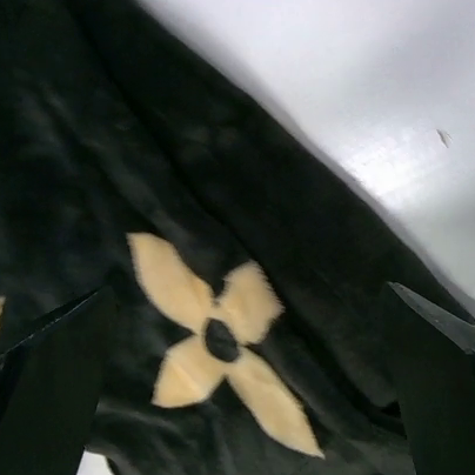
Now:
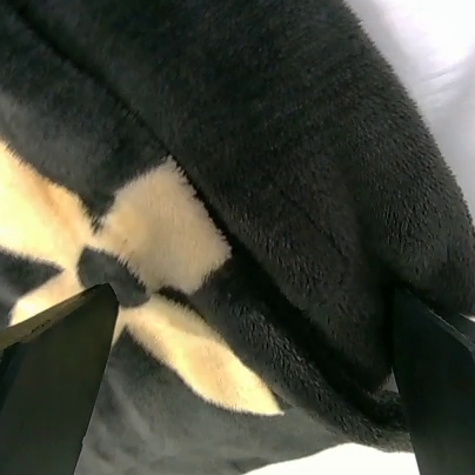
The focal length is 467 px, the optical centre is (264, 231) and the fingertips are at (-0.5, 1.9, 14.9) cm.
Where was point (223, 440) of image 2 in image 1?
out of view
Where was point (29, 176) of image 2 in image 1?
[187, 275]
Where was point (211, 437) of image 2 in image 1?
out of view
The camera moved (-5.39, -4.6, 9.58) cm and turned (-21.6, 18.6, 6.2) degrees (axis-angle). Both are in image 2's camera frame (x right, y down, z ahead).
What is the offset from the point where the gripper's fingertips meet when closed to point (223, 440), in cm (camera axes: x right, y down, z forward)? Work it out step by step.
Match in image 1: out of view, so can't triangulate
Depth by eye ≈ 18.7 cm
Right of the camera = (x - centre x) × depth / focal length = (223 - 264) × 18.7 / 467 = -1.6 cm
Down from the camera = (y - centre y) × depth / focal length = (440 - 231) × 18.7 / 467 = 8.4 cm
From the fingertips = (right, down, depth) - fingertips = (-1.6, 8.4, 18.7) - (-0.5, 1.9, 14.9) = (-1.1, 6.5, 3.8) cm
Would the fingertips close on that exact spot? no
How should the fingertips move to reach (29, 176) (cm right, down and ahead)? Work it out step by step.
Match in image 1: (187, 275)
Lens distortion: small
With the camera's turn undone = (187, 275) rotated by (21.6, -18.6, -6.2) degrees = (4, 107)
Parallax in y = 107 - 176 = -69 px
Pixels from centre = 107 - 231 = -124 px
Depth = (focal length × move down - pixels from centre × move ahead) / parallax = (467 × (-4.6) - (-124) × 9.58) / (-69) = (-2148.2 - (-1187.92)) / (-69) = -960.28 / (-69) = 13.9 cm
Right of the camera = (x - centre x) × depth / focal length = (29 - 264) × 13.9 / 467 = -7.0 cm
Down from the camera = (y - centre y) × depth / focal length = (176 - 231) × 13.9 / 467 = -1.6 cm
From the fingertips = (right, down, depth) - fingertips = (-7.0, -1.6, 13.9) - (-0.5, 1.9, 14.9) = (-6.5, -3.5, -1.0) cm
Would the fingertips close on that exact spot? no
